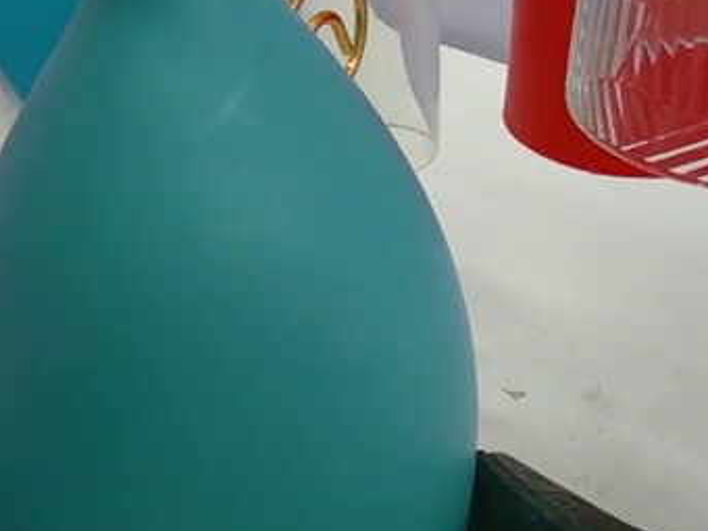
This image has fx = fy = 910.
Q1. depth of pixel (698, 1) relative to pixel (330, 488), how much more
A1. Depth difference is 1.8 inches.

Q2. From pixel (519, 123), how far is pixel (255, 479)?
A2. ~8.4 inches

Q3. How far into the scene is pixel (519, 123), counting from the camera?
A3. Depth: 11.6 inches.

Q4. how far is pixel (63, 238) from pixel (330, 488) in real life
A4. They're about 1.7 inches apart.

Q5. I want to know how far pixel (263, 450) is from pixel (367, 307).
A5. The distance is about 0.8 inches.

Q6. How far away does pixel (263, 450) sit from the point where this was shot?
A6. Approximately 4.0 inches.

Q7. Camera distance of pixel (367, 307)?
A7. It's about 4.1 inches away.

